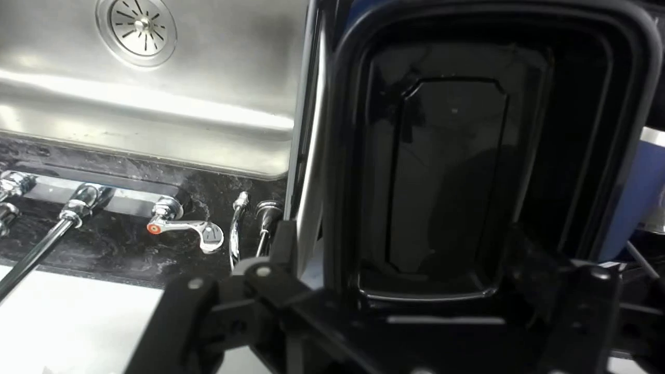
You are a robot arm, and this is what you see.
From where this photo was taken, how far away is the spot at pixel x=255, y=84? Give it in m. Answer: about 0.588 meters
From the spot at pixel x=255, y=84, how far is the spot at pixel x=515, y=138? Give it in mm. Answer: about 444 millimeters
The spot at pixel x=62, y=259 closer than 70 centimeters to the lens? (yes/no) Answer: yes
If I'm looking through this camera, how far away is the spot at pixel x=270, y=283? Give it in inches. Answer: about 4.3 inches
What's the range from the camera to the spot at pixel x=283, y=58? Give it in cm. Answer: about 56.2 centimeters
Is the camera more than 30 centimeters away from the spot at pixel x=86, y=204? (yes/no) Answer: yes
